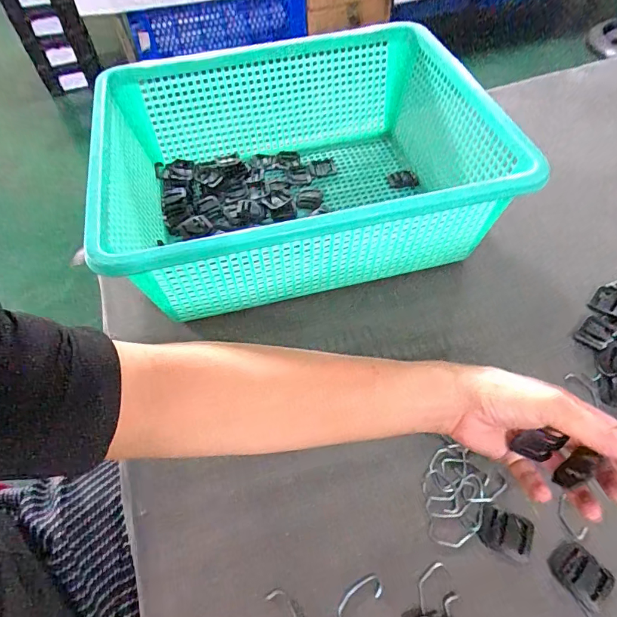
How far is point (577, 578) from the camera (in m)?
0.298
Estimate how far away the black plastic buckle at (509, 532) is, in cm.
31.6
